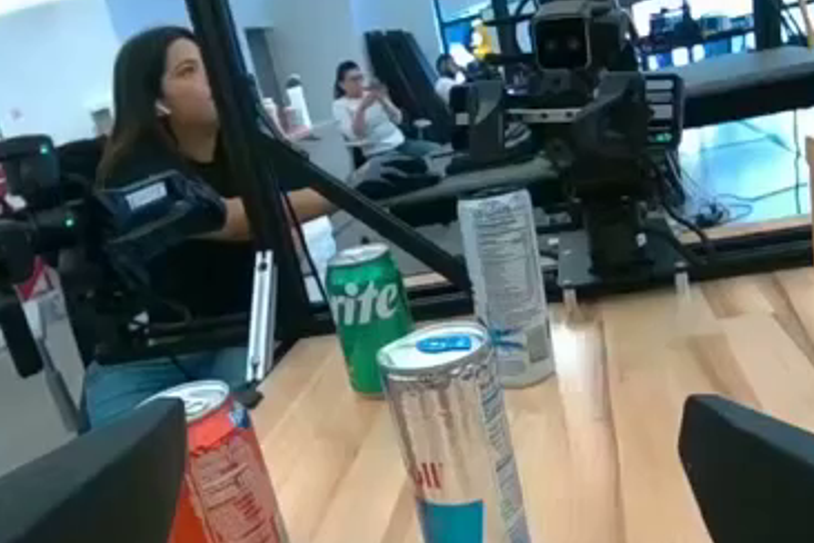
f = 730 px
Prompt: How far am I from the slim can at (441, 372), measured at the fingertips? Give it in centimetres. Leave out the unit.
Response: 20.7

